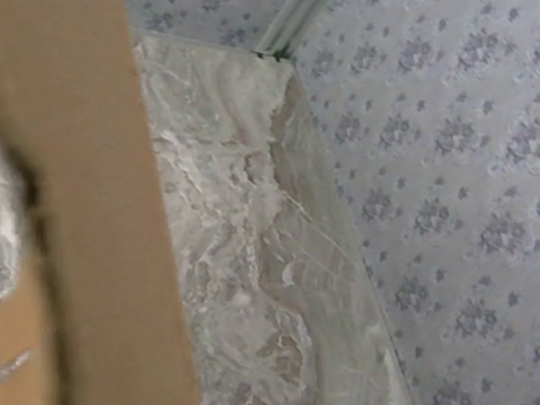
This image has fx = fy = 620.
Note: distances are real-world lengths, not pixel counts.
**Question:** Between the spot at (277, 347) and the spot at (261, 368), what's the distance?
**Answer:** 3.0 centimetres

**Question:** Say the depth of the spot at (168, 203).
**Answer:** 63.7 centimetres

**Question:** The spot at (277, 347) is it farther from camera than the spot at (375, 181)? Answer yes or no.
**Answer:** no

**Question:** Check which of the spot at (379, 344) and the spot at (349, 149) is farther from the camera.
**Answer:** the spot at (349, 149)

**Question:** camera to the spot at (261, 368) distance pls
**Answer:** 58.0 centimetres

